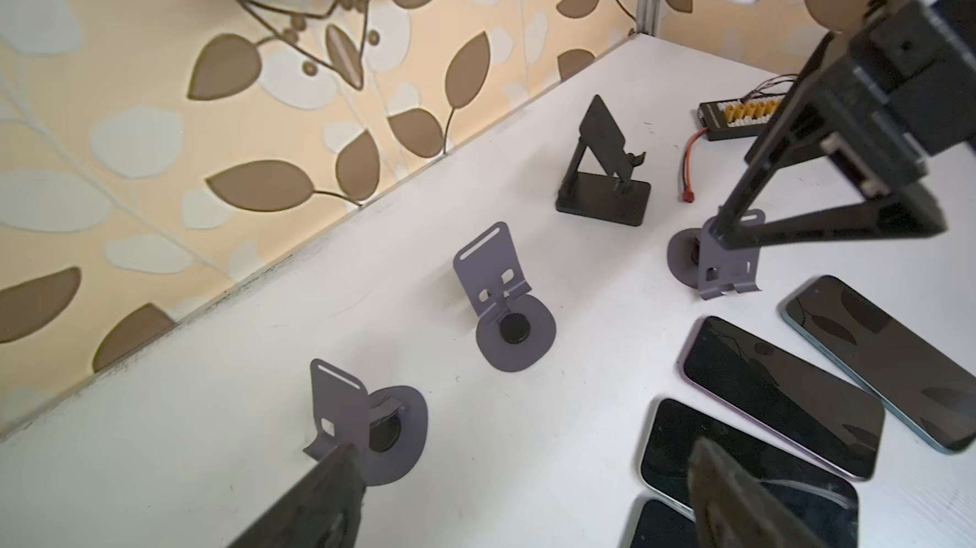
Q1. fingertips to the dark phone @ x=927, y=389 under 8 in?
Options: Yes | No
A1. No

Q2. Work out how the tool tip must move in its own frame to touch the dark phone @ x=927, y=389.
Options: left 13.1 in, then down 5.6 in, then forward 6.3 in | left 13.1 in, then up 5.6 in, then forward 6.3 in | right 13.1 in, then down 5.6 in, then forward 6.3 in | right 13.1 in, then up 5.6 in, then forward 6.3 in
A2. right 13.1 in, then down 5.6 in, then forward 6.3 in

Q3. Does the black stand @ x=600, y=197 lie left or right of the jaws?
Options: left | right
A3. right

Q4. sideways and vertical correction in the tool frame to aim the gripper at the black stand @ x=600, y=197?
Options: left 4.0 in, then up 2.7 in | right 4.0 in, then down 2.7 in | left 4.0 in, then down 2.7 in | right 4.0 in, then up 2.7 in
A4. right 4.0 in, then down 2.7 in

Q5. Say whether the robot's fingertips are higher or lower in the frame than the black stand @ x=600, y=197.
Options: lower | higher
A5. lower

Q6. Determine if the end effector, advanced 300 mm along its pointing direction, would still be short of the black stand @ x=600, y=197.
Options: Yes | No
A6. Yes

